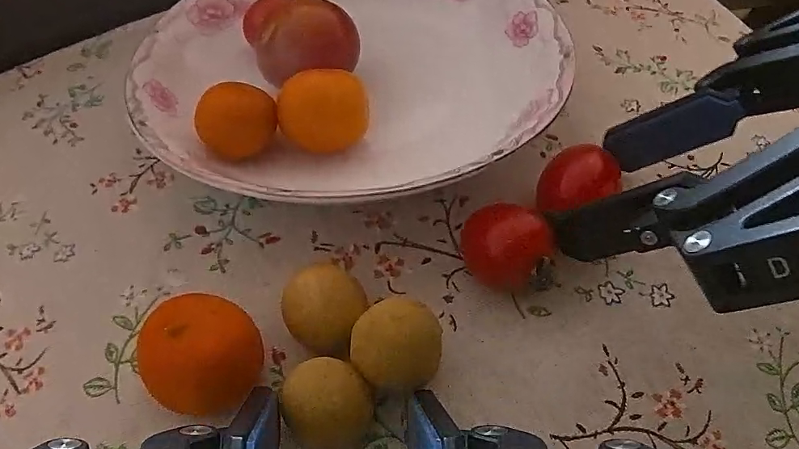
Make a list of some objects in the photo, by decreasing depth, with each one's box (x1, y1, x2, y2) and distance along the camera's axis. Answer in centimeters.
small orange fruit: [193, 82, 277, 162]; 21.2 cm
small orange fruit: [277, 69, 370, 153]; 21.1 cm
round tan fruit: [281, 262, 369, 356]; 17.3 cm
round tan fruit: [350, 297, 442, 392]; 15.9 cm
small orange fruit: [136, 293, 264, 417]; 15.8 cm

